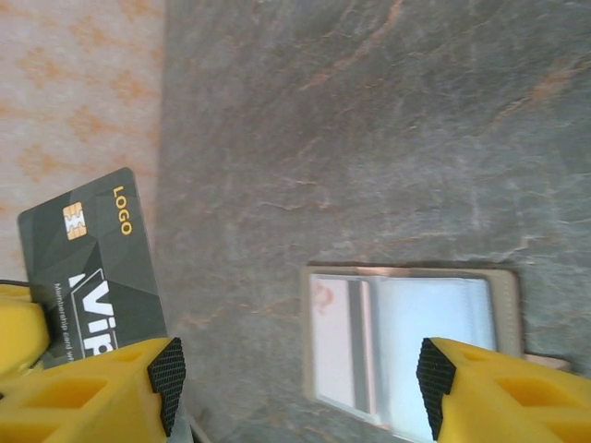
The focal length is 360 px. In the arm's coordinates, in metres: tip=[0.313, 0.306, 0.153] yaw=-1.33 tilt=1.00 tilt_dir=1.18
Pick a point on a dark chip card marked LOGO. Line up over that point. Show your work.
Dark chip card marked LOGO: at (93, 308)
Spot straight below the gripper: (508, 301)
Error right in the picture ≈ -0.058 m
Error up in the picture ≈ 0.008 m
Picture right, in the arm's axes = (cos(yaw), sin(yaw)) = (cos(-1.33), sin(-1.33)) = (0.238, -0.971)
Picture up, in the arm's axes = (-sin(yaw), cos(yaw)) = (0.971, 0.238)
Move = error right × picture right + error up × picture up = -0.058 × (0.238, -0.971) + 0.008 × (0.971, 0.238) = (-0.006, 0.058) m
Goal = tip + move = (0.313, 0.306) + (-0.006, 0.058) = (0.307, 0.364) m
Distance to move = √((-0.006)² + 0.058²) = 0.058 m
Lined up before moving (within 0.02 m)? 0.058 ≥ 0.02, so no
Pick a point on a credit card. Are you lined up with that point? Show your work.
Credit card: at (83, 239)
Spot straight below the gripper: (508, 301)
Error right in the picture ≈ -0.061 m
Error up in the picture ≈ 0.031 m
Picture right, in the arm's axes = (cos(yaw), sin(yaw)) = (cos(-1.33), sin(-1.33)) = (0.238, -0.971)
Picture up, in the arm's axes = (-sin(yaw), cos(yaw)) = (0.971, 0.238)
Move = error right × picture right + error up × picture up = -0.061 × (0.238, -0.971) + 0.031 × (0.971, 0.238) = (0.016, 0.067) m
Goal = tip + move = (0.313, 0.306) + (0.016, 0.067) = (0.329, 0.373) m
Distance to move = √(0.016² + 0.067²) = 0.069 m
Lined up (within 0.02 m)? 0.069 ≥ 0.02, so no
